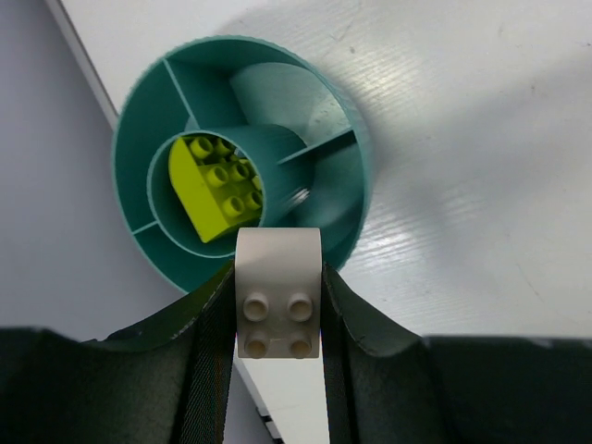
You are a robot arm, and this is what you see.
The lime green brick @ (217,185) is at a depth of 168 mm.
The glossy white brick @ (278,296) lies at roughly 131 mm from the camera.
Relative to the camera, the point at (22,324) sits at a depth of 235 mm.
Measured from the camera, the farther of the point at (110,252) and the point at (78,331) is the point at (110,252).
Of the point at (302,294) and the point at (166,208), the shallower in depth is the point at (302,294).
